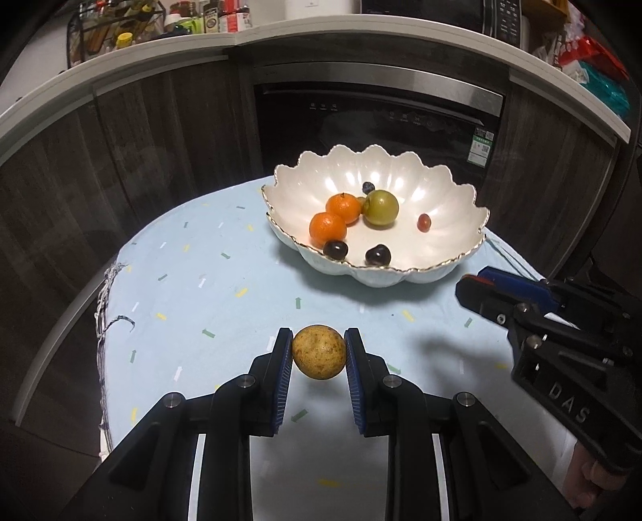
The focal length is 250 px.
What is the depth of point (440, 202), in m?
0.324
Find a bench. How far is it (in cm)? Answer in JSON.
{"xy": [209, 280], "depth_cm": 27.1}
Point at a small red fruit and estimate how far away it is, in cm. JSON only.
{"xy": [423, 223], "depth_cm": 30.3}
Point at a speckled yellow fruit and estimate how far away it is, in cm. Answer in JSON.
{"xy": [318, 352], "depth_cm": 10.4}
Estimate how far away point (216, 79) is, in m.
0.422
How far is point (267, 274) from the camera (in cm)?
27.8
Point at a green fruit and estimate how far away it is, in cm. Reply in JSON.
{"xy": [380, 209], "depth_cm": 29.3}
